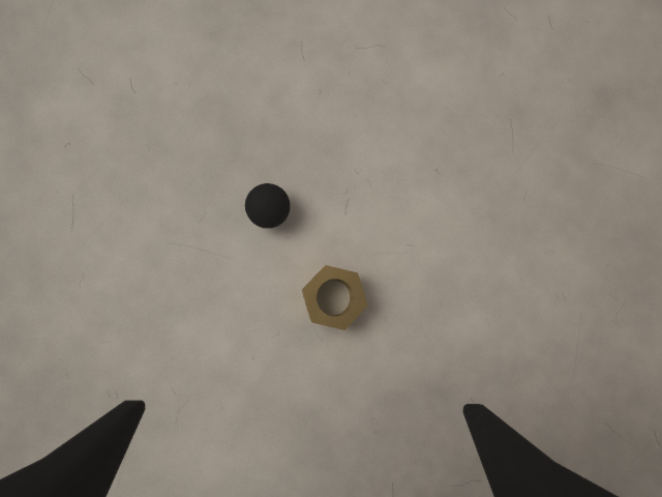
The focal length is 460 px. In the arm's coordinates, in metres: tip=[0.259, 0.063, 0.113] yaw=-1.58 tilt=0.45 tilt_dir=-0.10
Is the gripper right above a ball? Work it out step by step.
Ball: pixel (267, 205)
Going straight down, the gripper lands at: (299, 353)
Offset right in the picture ≈ -0.020 m
Offset up in the picture ≈ 0.080 m
Picture right, in the arm's axes = (cos(yaw), sin(yaw)) = (cos(-1.58), sin(-1.58)) = (-0.009, -1.000)
Picture up, in the arm's axes = (-sin(yaw), cos(yaw)) = (1.000, -0.009)
Move = offset right × picture right + offset up × picture up = -0.020 × (-0.009, -1.000) + 0.080 × (1.000, -0.009) = (0.080, 0.019) m
New position = tip + move = (0.259, 0.063) + (0.080, 0.019) = (0.339, 0.082) m
Length of the move = √(0.080² + 0.019²) = 0.082 m
Lined up (within 0.02 m)? 0.082 ≥ 0.02, so no
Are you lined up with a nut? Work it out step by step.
Nut: pixel (354, 297)
Going straight down, the gripper lands at: (299, 353)
Offset right in the picture ≈ 0.029 m
Offset up in the picture ≈ 0.032 m
Picture right, in the arm's axes = (cos(yaw), sin(yaw)) = (cos(-1.58), sin(-1.58)) = (-0.009, -1.000)
Picture up, in the arm's axes = (-sin(yaw), cos(yaw)) = (1.000, -0.009)
Move = offset right × picture right + offset up × picture up = 0.029 × (-0.009, -1.000) + 0.032 × (1.000, -0.009) = (0.032, -0.029) m
New position = tip + move = (0.259, 0.063) + (0.032, -0.029) = (0.291, 0.034) m
Length of the move = √(0.032² + (-0.029)²) = 0.043 m
Lined up (within 0.02 m)? 0.043 ≥ 0.02, so no
